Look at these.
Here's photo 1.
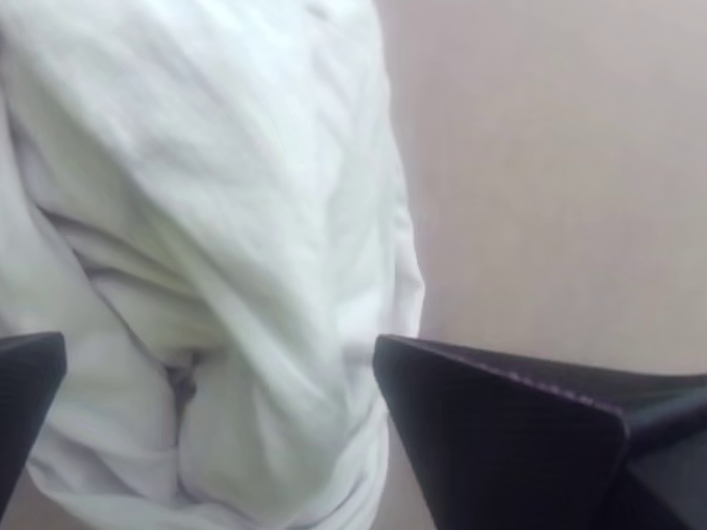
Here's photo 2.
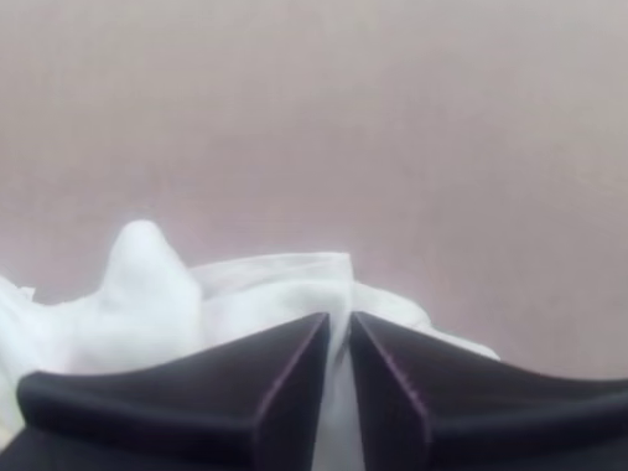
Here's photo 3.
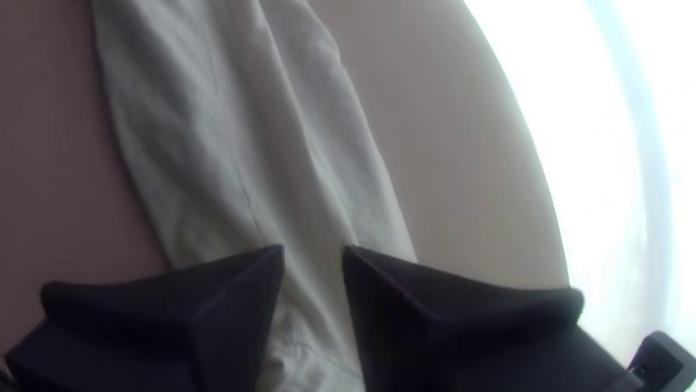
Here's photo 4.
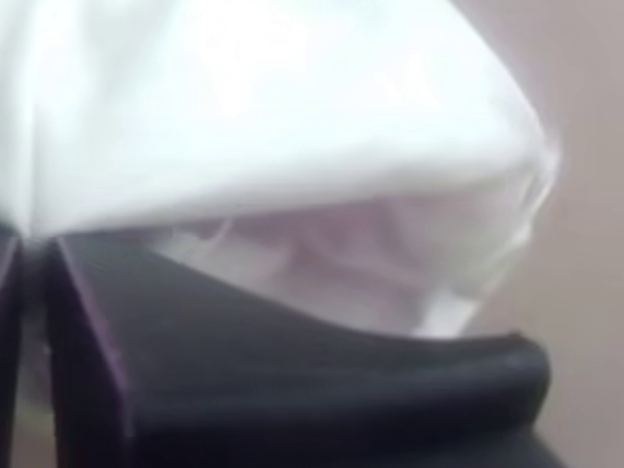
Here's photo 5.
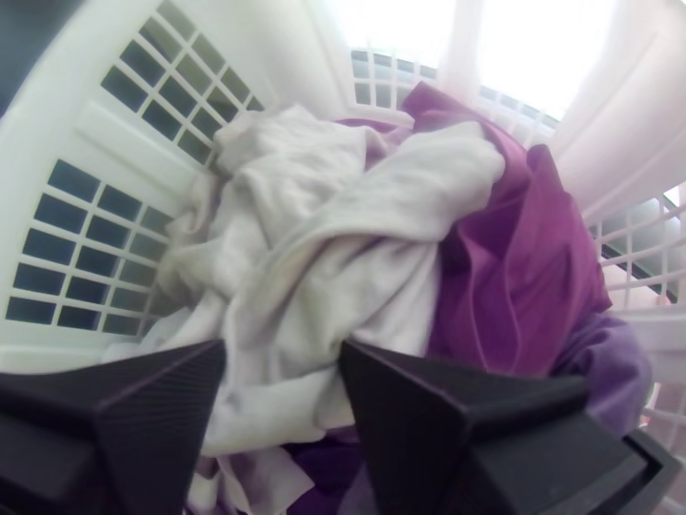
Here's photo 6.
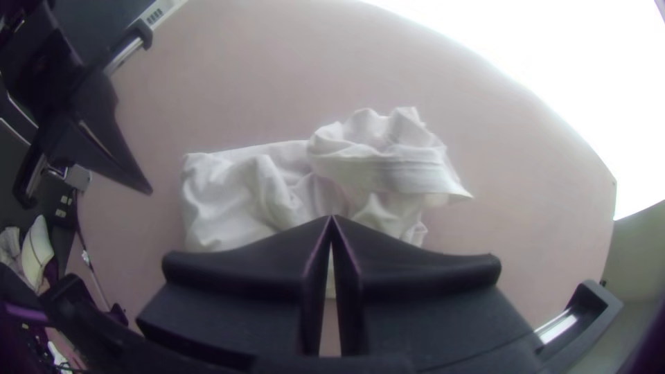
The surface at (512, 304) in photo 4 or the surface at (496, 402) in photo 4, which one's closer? the surface at (496, 402) in photo 4
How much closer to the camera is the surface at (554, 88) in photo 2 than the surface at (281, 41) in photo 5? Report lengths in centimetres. 11.9cm
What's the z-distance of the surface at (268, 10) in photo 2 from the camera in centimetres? around 13.4cm
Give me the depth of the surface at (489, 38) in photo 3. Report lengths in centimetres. around 34.8cm
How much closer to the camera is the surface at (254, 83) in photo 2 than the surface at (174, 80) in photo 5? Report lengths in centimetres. 3.8cm
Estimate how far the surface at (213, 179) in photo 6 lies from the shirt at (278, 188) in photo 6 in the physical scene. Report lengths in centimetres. around 6.4cm
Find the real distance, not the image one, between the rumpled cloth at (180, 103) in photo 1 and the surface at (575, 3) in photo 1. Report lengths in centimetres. around 16.0cm
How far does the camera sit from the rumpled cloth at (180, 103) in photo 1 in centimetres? around 8.6cm
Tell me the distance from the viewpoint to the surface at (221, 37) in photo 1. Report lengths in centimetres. around 8.6cm
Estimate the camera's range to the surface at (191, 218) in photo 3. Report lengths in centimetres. around 14.4cm
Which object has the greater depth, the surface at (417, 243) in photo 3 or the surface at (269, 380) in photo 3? the surface at (417, 243) in photo 3
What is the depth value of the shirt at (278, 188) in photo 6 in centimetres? around 17.9cm
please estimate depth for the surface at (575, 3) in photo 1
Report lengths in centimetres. around 16.3cm
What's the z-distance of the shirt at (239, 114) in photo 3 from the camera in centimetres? around 16.4cm
